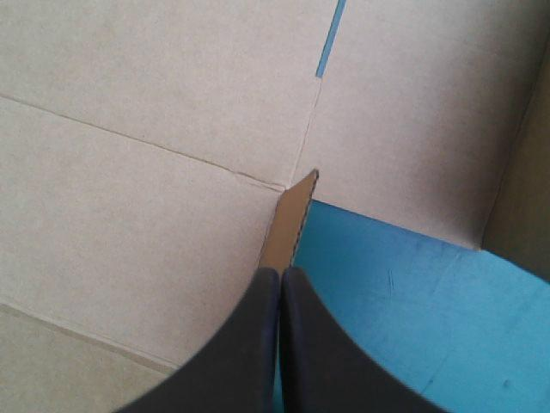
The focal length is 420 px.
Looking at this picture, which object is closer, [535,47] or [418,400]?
[418,400]

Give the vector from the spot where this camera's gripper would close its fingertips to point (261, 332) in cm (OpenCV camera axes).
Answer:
(-0.4, -0.3, -3.8)

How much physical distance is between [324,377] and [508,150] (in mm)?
187

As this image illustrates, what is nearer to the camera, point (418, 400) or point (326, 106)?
point (418, 400)

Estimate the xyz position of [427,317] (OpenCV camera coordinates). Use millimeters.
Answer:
(78, 67, 218)

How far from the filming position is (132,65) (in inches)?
9.11

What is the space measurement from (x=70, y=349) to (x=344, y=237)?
161mm

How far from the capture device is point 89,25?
23.3cm

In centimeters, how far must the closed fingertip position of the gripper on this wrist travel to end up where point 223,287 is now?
11.1

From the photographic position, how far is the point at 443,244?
217mm

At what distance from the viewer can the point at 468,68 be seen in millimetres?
215

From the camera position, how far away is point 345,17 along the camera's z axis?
0.221 m

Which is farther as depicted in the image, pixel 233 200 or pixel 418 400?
pixel 233 200

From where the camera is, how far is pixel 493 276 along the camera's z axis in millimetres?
215

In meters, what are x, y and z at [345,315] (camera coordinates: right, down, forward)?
(0.037, 0.067, 0.222)

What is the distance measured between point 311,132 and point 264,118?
26 millimetres

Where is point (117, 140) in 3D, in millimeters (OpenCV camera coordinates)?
(-85, -25, 232)

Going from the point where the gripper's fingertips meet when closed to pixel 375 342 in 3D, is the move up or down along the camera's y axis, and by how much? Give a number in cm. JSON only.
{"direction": "down", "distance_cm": 4.8}

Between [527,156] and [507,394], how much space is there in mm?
120

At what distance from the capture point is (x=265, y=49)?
0.225 m

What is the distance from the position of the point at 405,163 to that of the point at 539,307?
97mm

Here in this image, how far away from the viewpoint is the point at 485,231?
214 millimetres

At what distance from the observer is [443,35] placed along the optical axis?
0.216 metres

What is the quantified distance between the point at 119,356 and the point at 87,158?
0.109m

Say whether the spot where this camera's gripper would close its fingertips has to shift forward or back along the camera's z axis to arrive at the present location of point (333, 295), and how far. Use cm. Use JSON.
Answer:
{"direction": "forward", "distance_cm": 10.0}
